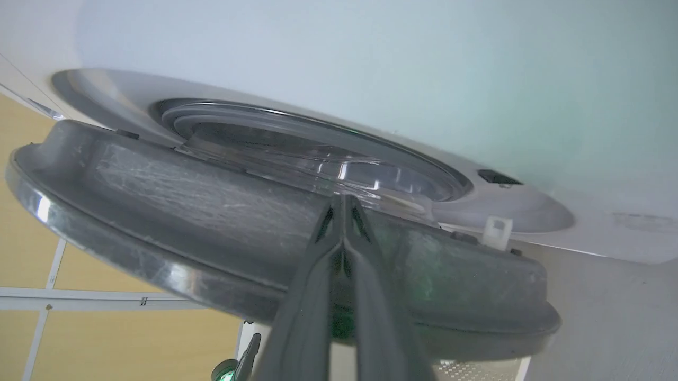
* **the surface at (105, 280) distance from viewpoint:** 31.4 in.
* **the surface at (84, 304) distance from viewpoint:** 30.0 in.
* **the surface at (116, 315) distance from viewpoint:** 31.6 in.
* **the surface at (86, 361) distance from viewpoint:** 29.4 in.
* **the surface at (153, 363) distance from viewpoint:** 33.2 in.
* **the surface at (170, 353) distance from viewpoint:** 34.4 in.
